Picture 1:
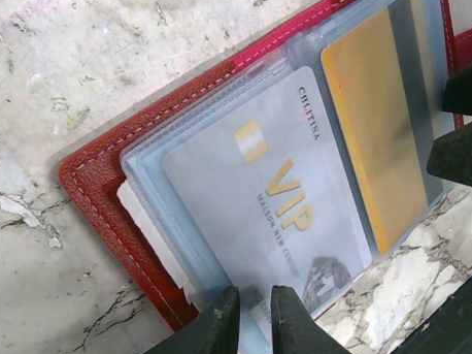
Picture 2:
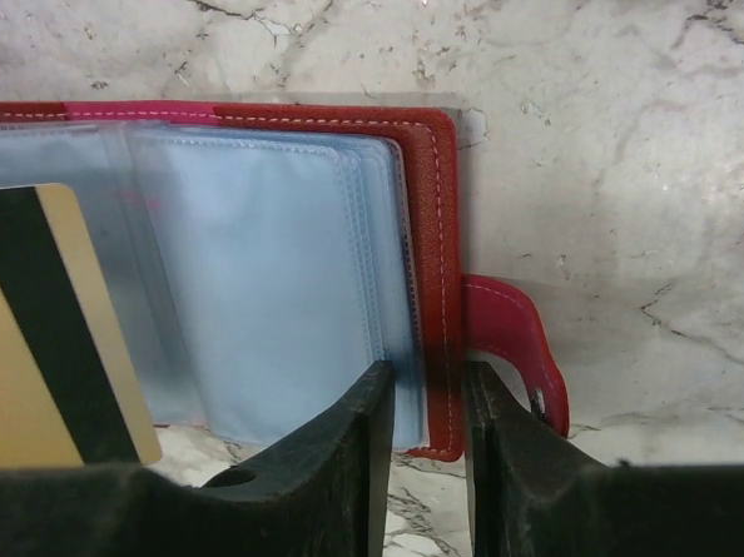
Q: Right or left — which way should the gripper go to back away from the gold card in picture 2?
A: right
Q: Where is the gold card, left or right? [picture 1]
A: right
